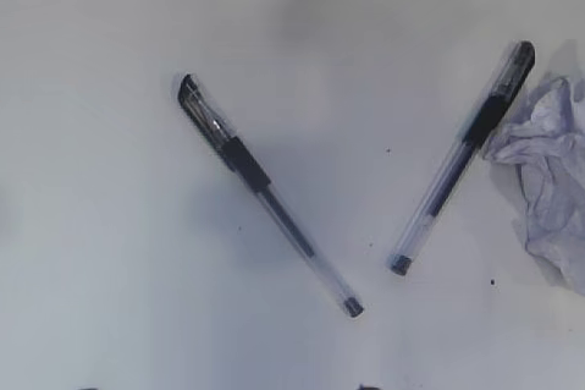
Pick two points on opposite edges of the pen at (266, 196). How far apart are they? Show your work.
Real span: about 15.1 cm
Edge pixels: (181, 83), (355, 315)
Span in pixels = sqrt((355 - 181)^2 + (315 - 83)^2) = 290 px
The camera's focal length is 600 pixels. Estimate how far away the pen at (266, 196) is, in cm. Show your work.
Depth = focal length * real span / span in pixels = 600 * 15.1 / 290 = 31.2 cm
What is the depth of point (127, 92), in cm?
30.6
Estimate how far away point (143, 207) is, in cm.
30.6
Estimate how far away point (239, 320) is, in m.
0.312
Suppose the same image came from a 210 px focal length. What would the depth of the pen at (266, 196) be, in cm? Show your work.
Depth = focal length * real span / span in pixels = 210 * 15.1 / 290 = 10.9 cm
